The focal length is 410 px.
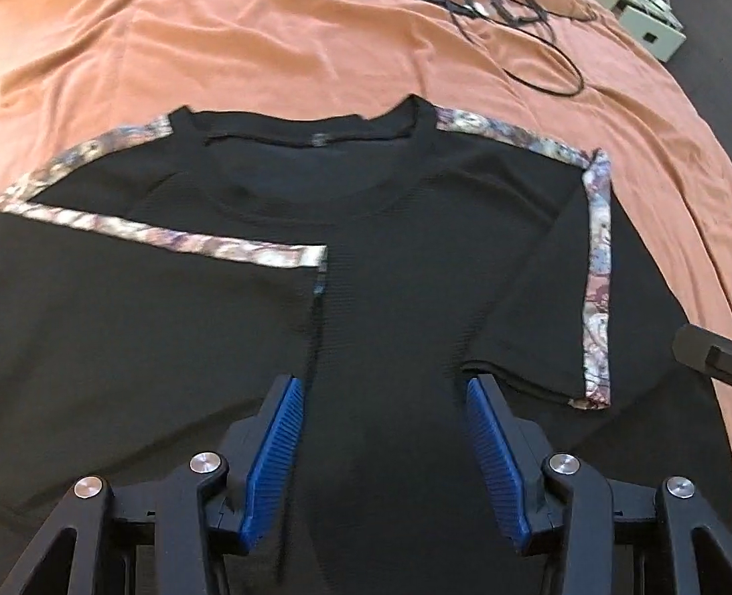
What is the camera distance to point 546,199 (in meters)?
0.30

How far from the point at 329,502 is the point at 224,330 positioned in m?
0.10

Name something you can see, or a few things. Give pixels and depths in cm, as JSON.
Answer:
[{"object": "orange sheet", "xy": [243, 31], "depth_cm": 30.8}, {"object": "shirt", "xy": [217, 346], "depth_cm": 20.8}]

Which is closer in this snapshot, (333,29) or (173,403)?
(173,403)

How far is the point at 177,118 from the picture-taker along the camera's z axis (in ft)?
0.85

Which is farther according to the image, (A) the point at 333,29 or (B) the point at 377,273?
(A) the point at 333,29

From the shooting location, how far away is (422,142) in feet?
0.97

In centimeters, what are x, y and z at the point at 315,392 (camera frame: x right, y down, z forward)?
(-2.6, 5.0, 21.1)

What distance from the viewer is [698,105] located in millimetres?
968

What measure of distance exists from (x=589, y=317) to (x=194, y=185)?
0.28 meters

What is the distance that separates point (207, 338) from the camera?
0.684 feet

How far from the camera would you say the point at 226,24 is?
0.31m

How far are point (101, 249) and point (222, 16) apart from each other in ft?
0.86

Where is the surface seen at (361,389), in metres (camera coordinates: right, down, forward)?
(-0.003, 0.049, 0.216)

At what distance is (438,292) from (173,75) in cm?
27.7

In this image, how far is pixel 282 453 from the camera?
100 millimetres

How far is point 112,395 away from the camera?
0.18 meters

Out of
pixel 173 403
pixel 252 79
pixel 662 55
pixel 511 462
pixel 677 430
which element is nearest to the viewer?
pixel 511 462
